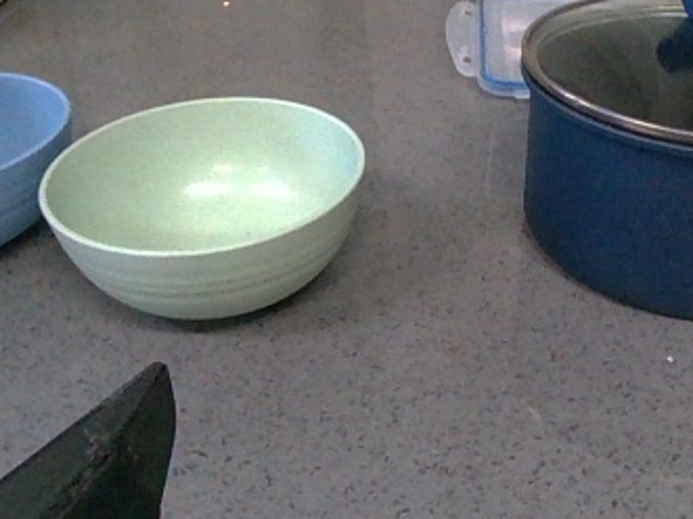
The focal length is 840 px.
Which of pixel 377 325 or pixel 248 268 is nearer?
pixel 248 268

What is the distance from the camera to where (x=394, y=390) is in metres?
0.320

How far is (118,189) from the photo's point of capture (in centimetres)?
39.4

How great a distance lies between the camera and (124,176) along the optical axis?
0.398 meters

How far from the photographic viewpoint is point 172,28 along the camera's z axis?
67.2 cm

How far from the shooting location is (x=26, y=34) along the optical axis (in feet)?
2.213

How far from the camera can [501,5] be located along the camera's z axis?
50.3 centimetres

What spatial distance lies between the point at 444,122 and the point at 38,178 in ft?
0.781

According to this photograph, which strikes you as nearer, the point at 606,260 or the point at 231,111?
the point at 606,260

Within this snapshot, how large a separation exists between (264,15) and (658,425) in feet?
1.652

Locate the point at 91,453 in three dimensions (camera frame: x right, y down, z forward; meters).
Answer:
(-0.025, 0.019, 0.086)

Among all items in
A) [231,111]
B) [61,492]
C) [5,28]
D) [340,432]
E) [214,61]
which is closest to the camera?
[61,492]

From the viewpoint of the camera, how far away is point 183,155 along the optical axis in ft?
1.358

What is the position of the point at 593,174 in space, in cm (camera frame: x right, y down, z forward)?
(9.9, -3.4, 32.7)

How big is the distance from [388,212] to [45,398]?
18.1cm

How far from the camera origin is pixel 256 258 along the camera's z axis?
31.7 cm

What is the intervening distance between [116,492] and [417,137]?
0.423m

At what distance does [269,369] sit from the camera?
0.334m

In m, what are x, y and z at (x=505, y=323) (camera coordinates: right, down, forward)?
(0.067, 0.027, 0.348)

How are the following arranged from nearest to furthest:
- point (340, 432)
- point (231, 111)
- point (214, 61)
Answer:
1. point (340, 432)
2. point (231, 111)
3. point (214, 61)

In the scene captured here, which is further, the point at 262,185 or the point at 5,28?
the point at 5,28

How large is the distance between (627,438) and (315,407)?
0.113m

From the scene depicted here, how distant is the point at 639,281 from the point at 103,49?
0.459 meters
